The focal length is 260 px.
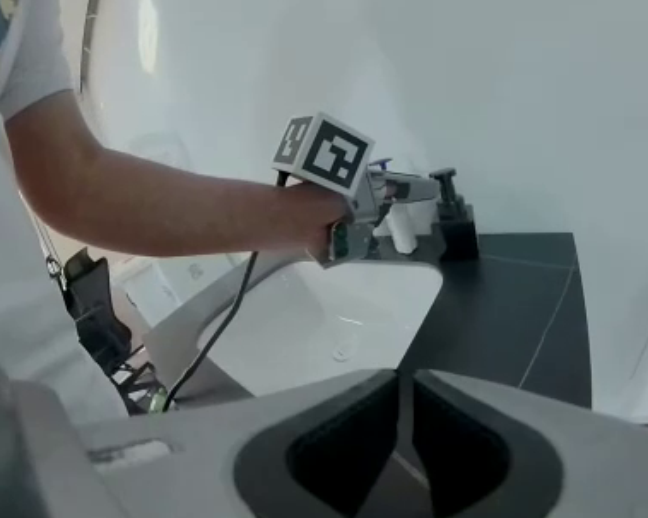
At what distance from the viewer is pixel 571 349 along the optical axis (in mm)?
157

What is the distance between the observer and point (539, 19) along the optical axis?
0.180 meters

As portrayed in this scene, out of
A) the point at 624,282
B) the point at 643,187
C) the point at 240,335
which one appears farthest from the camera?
the point at 240,335

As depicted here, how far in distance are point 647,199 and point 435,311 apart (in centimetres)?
37.3

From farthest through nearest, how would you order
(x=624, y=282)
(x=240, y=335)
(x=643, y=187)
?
(x=240, y=335) → (x=624, y=282) → (x=643, y=187)

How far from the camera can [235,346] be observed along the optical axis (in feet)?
1.616

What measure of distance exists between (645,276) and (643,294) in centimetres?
4.2

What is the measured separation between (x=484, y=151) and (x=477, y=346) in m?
0.306

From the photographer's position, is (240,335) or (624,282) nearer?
(624,282)

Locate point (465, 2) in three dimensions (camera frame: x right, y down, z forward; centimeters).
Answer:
(17.4, -37.7, 23.3)

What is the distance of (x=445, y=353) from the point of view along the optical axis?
238 millimetres

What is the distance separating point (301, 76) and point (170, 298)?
3.557ft

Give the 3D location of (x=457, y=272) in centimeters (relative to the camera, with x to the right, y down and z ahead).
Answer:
(19.1, 2.3, 34.1)

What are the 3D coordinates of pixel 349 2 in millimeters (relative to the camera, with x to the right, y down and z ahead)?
(10, -454, 345)

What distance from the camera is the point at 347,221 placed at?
281mm

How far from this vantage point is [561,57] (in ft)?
0.611

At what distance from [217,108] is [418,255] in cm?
74.6

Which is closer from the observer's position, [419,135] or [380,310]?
[419,135]

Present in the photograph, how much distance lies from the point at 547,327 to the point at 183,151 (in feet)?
4.260

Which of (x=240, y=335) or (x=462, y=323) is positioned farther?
(x=240, y=335)

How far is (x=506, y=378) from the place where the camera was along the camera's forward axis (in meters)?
0.178

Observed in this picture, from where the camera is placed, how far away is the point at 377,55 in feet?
1.215

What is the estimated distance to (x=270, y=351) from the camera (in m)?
0.509
